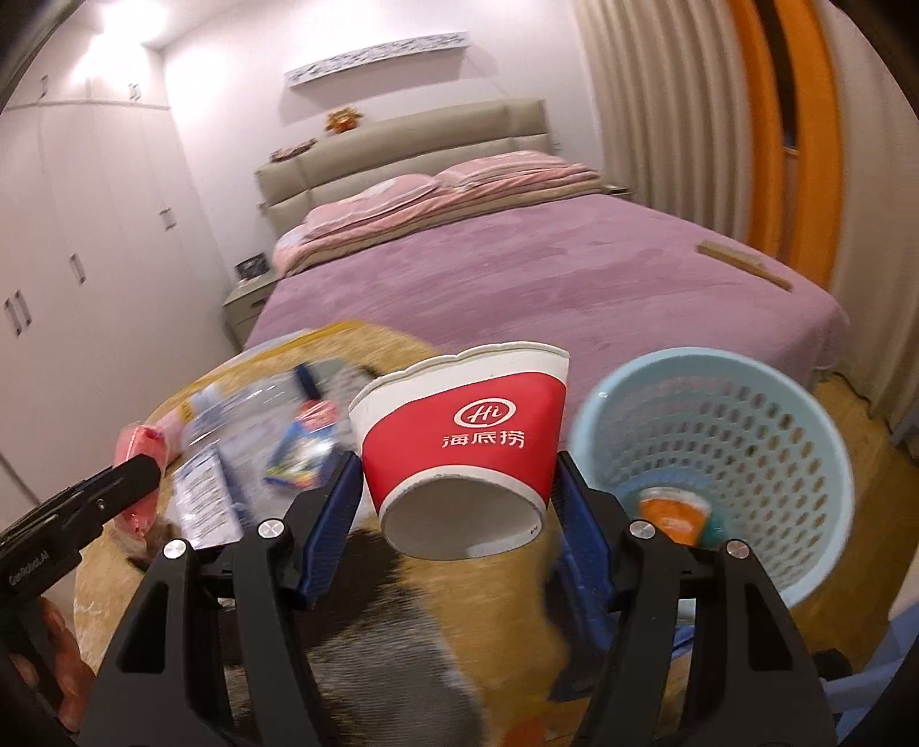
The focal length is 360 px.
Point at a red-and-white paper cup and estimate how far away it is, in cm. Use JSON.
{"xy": [458, 436], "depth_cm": 10.5}
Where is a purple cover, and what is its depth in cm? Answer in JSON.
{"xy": [604, 278], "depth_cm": 82.5}
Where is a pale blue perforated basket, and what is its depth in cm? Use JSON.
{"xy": [716, 416], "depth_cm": 32.2}
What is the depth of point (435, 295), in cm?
93.3
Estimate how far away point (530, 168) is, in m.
1.597
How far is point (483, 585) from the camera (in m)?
0.173
